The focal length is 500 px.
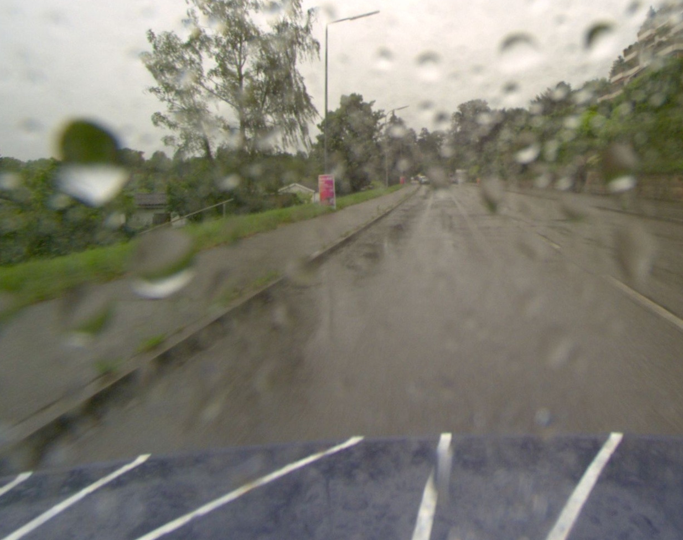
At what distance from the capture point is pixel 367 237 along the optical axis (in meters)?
14.6

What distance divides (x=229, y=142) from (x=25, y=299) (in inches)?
963

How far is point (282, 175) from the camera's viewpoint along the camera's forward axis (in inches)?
1254

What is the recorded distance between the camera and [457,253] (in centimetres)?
1063

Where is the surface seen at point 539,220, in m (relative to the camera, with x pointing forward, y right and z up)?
(17.09, 7.11, 1.70)

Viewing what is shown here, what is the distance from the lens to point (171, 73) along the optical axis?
3090cm

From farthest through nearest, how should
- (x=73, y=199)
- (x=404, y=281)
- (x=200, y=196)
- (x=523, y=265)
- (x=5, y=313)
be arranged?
1. (x=200, y=196)
2. (x=73, y=199)
3. (x=523, y=265)
4. (x=404, y=281)
5. (x=5, y=313)

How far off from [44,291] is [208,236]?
4.75 meters

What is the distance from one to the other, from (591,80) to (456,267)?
73.5 m

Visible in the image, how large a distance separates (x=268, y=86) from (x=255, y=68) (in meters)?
3.39

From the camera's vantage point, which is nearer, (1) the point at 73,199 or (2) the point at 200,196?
(1) the point at 73,199

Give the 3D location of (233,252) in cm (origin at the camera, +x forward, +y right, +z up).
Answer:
(1143, -214, 43)

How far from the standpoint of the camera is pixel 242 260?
1045 cm

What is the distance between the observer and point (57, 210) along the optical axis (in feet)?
71.6

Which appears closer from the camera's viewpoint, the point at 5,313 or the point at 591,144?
the point at 5,313

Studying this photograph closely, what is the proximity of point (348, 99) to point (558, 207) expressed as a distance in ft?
140

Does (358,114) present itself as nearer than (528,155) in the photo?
No

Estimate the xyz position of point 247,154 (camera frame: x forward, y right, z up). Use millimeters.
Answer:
(33391, -5768, 7432)

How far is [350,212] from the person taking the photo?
2207 centimetres

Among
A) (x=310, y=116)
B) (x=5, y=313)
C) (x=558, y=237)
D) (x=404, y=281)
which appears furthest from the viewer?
(x=310, y=116)

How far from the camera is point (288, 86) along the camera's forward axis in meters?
29.8

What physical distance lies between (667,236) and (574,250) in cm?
321

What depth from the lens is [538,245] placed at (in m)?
11.3
